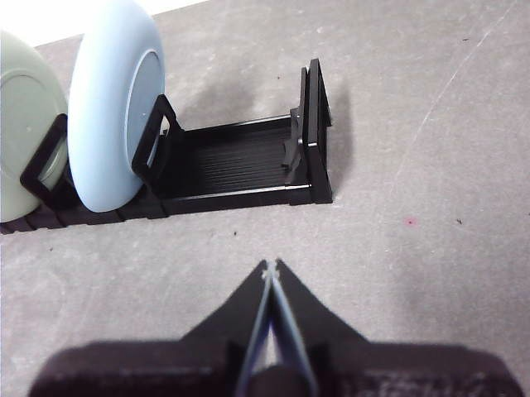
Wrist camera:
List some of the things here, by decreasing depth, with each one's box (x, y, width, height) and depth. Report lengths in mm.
black dish rack: [0, 59, 332, 175]; 395 mm
light green plate: [0, 31, 67, 191]; 390 mm

